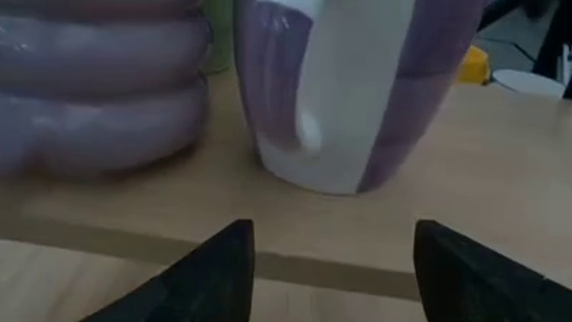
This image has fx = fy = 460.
(1) When you look at this photo, can you tell me which of the two, the spot at (326,112) or the spot at (230,315), is positioned farther away from the camera that took it?
Solution: spot at (326,112)
(2) Give me the depth of the lilac mugs at (56,46). Use mm.
Solution: 126
(3) Can you see whether the spot at (175,231) or the spot at (419,10) is farther from the camera?
Solution: spot at (175,231)
(4) Tell me the distance between the lilac mugs at (56,46) and the spot at (175,231). Use mm.
Solution: 62
(5) which of the spot at (436,309) and the spot at (160,212) does the camera see from farther away
Solution: spot at (160,212)
(6) Checking: how far is the spot at (19,298) from my camera right now (mm)?
Solution: 287
(7) How far does the spot at (160,212) sit from the spot at (19,298) (mm)?
Solution: 195
